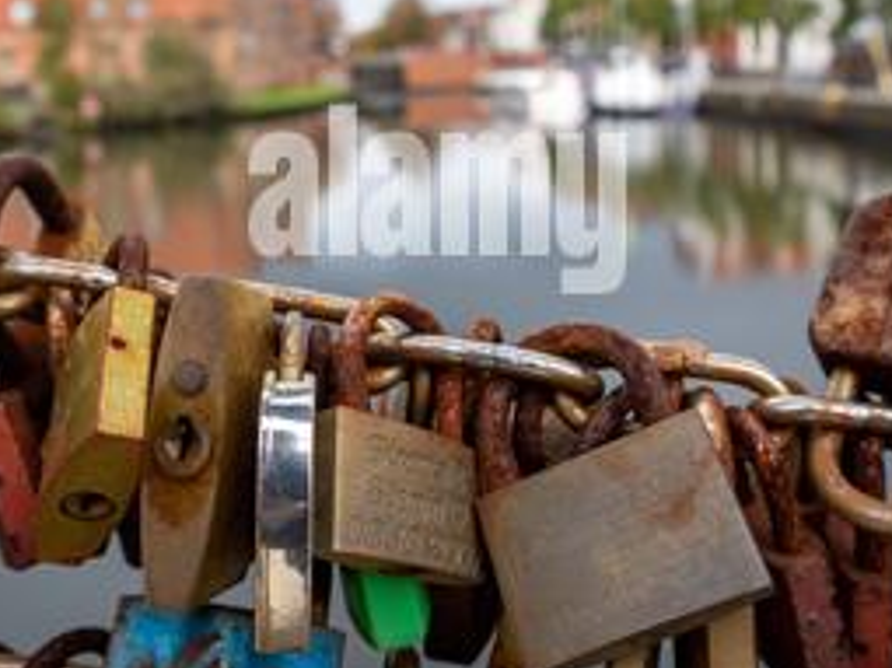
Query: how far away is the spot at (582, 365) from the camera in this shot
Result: Roughly 37.9 cm.
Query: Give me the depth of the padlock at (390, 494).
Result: Roughly 36.5 cm.
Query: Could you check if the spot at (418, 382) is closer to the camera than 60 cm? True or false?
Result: True.
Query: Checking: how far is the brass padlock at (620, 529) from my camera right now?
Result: Roughly 36.3 cm.
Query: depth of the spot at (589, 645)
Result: Roughly 36.1 cm.
